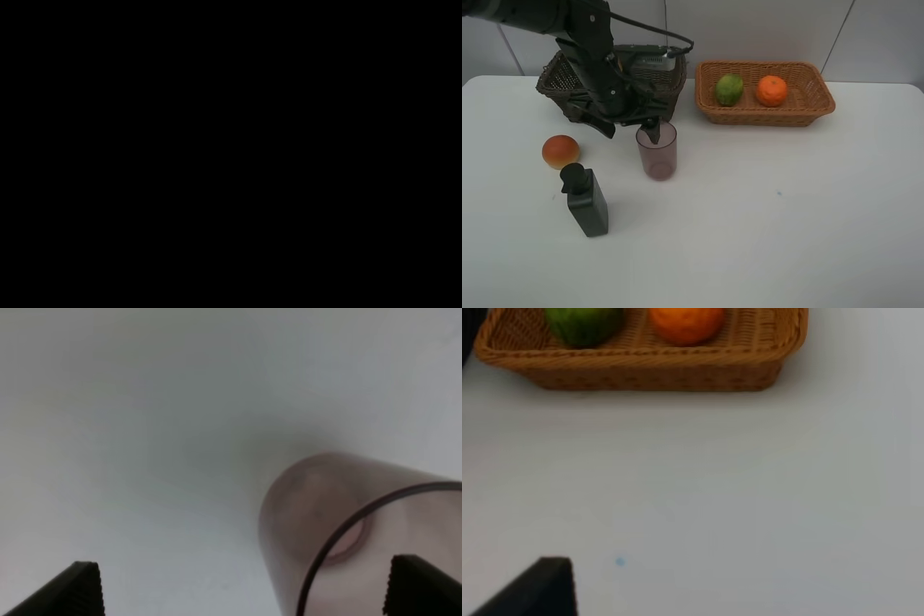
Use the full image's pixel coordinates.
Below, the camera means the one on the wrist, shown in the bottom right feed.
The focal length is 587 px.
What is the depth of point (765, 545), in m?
0.433
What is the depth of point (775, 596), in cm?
40.4
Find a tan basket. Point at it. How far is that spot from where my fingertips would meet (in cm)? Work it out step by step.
Where the fingertips would meet: at (758, 583), depth: about 12.0 cm
Tan basket: at (650, 368), depth: about 51.4 cm
Ahead = object depth - fingertip depth = 51.4 - 12.0 = 39.4 cm
Right of the fingertips: about -8.0 cm
Down from the fingertips: about -8.6 cm
Straight-line distance = sqrt(ahead^2 + right^2 + down^2) = sqrt(39.4^2 + (-8.0)^2 + (-8.6)^2) = 41.1 cm
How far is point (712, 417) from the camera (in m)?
0.530
